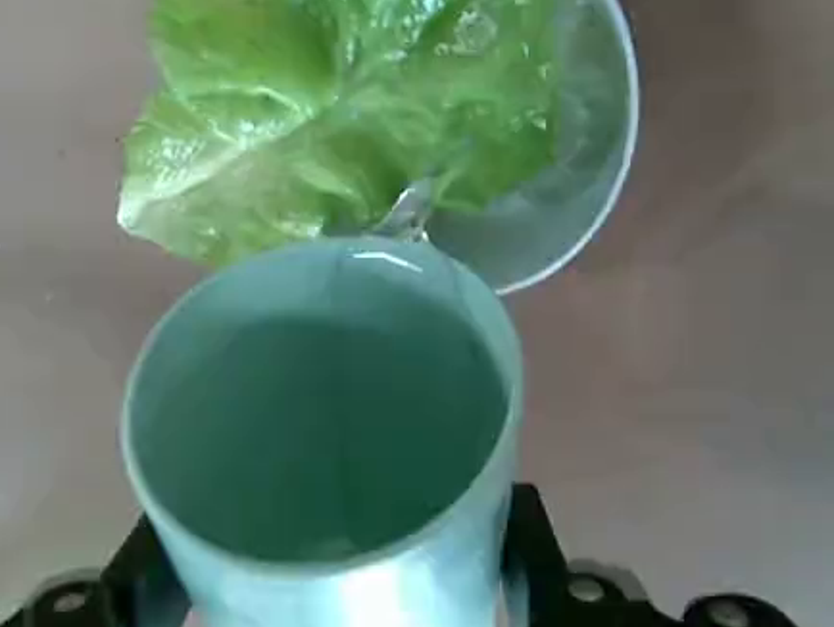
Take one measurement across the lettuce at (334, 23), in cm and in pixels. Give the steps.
Physical span ≈ 10.8 cm
Endpoints: (150, 23), (554, 23)
Apparent span = 554 − 150 = 404 px
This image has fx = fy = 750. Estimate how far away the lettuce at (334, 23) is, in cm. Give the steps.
Depth = focal length × physical span ÷ apparent span = 750 × 10.8 ÷ 404 = 20.0 cm
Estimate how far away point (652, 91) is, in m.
0.223
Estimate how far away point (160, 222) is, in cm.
25.3
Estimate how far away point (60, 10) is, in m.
0.329
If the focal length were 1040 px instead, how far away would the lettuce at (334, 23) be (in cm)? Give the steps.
Depth = focal length × physical span ÷ apparent span = 1040 × 10.8 ÷ 404 = 27.8 cm
